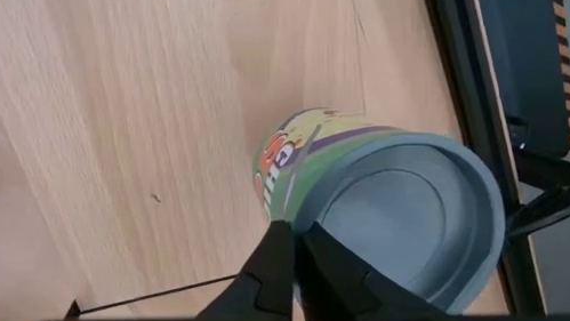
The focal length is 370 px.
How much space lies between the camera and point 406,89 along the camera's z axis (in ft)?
0.876

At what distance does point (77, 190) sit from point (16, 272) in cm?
11.0

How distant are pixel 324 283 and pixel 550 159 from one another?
1.050ft

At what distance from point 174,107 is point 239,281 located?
0.152 metres

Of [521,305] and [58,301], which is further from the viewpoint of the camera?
[521,305]

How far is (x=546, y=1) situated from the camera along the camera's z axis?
0.295 meters

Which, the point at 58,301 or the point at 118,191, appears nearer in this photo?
the point at 118,191

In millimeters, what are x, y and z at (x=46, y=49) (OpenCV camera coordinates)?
(-119, -56, 180)

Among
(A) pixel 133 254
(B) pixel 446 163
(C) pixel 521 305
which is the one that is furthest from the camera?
(C) pixel 521 305

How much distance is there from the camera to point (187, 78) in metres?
0.197

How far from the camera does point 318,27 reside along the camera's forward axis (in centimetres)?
20.6

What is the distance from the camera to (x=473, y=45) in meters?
0.253

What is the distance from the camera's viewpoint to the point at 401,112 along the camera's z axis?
0.889ft

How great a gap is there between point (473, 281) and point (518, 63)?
21.7 cm

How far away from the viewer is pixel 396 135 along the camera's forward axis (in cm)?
10.8

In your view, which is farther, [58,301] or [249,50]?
[58,301]

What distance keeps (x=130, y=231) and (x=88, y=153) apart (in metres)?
0.051

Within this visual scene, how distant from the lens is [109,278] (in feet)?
0.712

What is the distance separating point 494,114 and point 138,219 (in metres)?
0.249

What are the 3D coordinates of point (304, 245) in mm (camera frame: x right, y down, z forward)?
(4, 20, 88)

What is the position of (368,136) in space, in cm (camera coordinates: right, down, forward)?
(2.5, -0.7, 11.3)

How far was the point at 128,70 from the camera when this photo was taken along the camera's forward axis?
190mm

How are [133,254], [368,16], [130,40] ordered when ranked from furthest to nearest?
[368,16] > [133,254] > [130,40]
